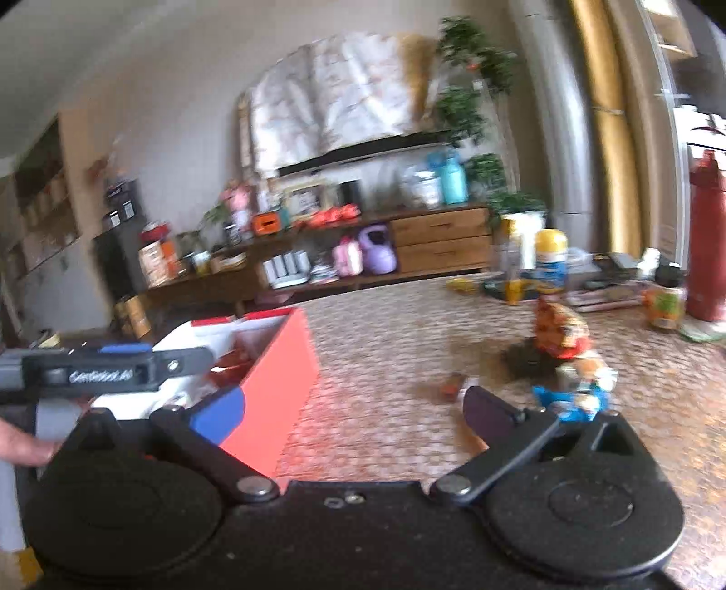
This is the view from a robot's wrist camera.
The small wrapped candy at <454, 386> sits 35.5 centimetres from the camera.
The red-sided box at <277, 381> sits 35.7 centimetres from the camera.
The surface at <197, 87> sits 180.9 centimetres from the camera.
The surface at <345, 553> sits 4.2 centimetres from the camera.
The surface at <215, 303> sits 216.8 centimetres from the camera.
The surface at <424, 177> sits 159.9 centimetres from the camera.
